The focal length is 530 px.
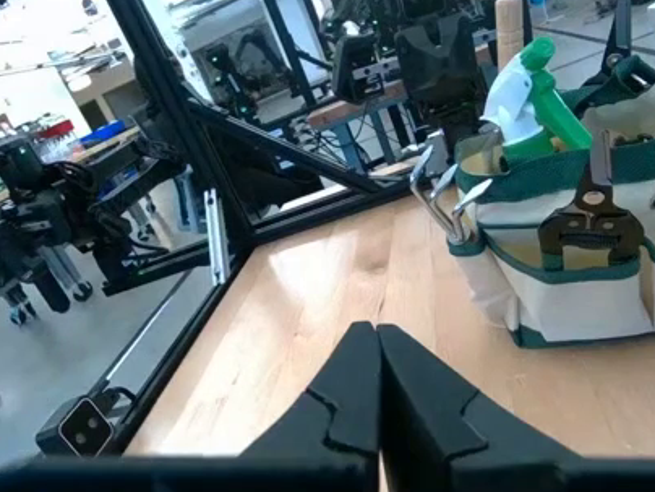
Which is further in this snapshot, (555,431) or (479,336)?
(479,336)

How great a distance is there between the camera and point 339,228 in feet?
2.45

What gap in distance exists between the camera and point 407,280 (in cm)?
52.1

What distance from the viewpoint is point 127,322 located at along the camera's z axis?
11.135 ft

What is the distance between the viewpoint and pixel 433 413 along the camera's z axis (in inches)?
2.70

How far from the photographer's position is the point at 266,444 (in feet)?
0.20

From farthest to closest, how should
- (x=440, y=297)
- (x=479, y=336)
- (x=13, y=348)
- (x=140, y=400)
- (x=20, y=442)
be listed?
(x=13, y=348), (x=20, y=442), (x=140, y=400), (x=440, y=297), (x=479, y=336)

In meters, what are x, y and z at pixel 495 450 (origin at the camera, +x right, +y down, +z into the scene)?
(0.019, 0.023, 0.059)

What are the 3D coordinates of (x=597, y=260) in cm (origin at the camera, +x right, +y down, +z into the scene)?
(14.7, 0.8, 28.3)

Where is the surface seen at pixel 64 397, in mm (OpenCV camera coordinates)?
(-1395, 799, 2758)

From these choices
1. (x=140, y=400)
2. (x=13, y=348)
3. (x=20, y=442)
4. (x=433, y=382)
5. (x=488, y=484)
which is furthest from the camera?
(x=13, y=348)

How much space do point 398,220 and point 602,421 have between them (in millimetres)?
420

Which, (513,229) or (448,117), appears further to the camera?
(448,117)

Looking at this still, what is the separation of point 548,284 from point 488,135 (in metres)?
0.09

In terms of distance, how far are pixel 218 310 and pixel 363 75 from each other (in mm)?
326

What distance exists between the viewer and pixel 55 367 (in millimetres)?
3183

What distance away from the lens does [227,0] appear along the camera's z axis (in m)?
4.41

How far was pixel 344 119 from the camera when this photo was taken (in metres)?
2.00

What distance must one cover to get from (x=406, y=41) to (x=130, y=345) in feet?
9.44

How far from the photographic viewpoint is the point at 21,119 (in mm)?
4679

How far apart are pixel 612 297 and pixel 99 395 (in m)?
0.43

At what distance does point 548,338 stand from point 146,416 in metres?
0.37
